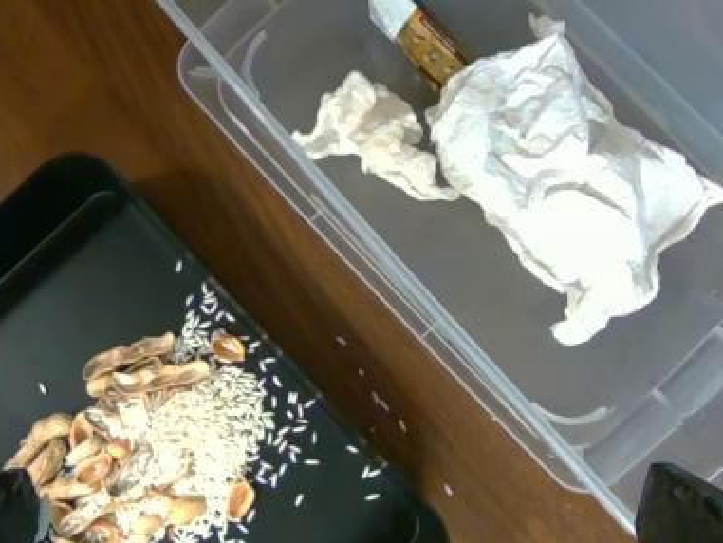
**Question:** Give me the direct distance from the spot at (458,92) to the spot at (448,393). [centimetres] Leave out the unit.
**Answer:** 15.3

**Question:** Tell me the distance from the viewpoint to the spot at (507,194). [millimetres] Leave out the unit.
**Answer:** 297

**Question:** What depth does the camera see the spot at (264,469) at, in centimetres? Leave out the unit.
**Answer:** 31.5

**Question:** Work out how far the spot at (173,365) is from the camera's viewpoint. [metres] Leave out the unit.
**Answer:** 0.319

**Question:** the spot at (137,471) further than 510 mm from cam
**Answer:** nope

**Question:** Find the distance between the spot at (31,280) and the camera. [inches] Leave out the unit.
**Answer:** 12.9

